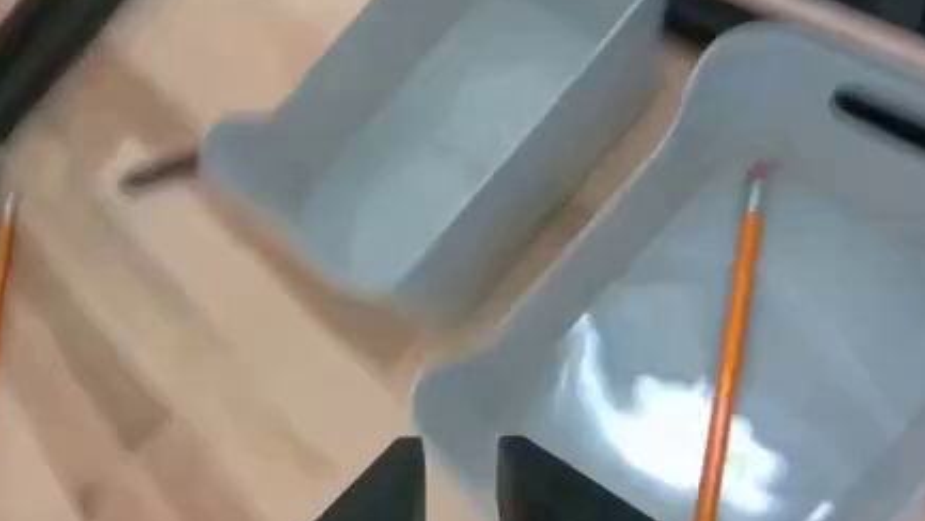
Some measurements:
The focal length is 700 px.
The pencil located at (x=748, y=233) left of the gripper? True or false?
false
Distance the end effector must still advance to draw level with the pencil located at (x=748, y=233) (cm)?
approx. 20.1 cm
